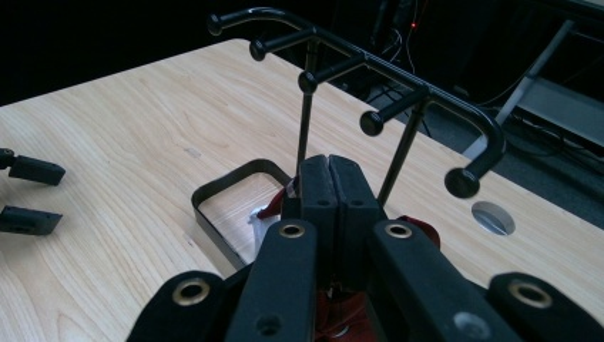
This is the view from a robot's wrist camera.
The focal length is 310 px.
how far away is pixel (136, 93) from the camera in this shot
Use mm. ~454 mm
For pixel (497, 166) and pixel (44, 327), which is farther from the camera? pixel (497, 166)
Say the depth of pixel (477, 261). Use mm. ~315 mm
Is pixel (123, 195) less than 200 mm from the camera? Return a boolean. false
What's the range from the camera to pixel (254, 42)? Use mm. ~182 mm
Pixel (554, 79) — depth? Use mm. ~1430 mm
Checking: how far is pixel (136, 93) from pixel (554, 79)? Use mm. ~1759 mm
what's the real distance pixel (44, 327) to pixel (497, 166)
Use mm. ~1679 mm
